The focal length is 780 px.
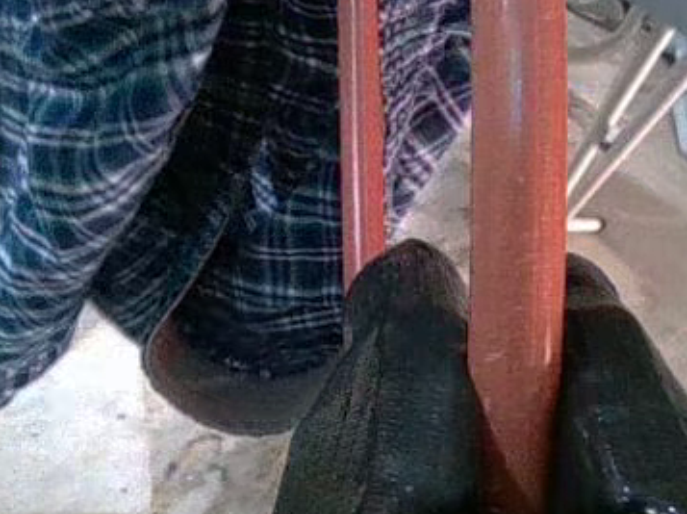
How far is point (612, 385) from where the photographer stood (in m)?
0.062

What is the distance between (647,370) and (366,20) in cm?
10.3

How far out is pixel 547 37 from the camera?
6.6 cm

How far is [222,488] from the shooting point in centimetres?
90.3

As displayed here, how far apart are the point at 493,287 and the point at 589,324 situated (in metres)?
0.013

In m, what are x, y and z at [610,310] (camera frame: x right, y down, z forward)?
(0.026, 0.005, 0.073)

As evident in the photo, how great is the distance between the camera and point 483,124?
65mm

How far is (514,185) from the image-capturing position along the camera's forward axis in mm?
63

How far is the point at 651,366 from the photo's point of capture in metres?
0.065

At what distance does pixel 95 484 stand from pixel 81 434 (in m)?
0.061

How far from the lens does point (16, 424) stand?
89.9 cm

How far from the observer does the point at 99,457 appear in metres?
0.896

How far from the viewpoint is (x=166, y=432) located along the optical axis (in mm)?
926

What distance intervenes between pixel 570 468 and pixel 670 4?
0.382m

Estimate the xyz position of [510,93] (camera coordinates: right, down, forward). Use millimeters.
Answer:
(14, -14, 64)

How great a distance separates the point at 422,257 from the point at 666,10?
35.8 centimetres

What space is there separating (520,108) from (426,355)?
2.2 centimetres

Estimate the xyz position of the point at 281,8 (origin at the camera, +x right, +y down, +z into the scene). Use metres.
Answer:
(-0.014, -0.058, 0.183)
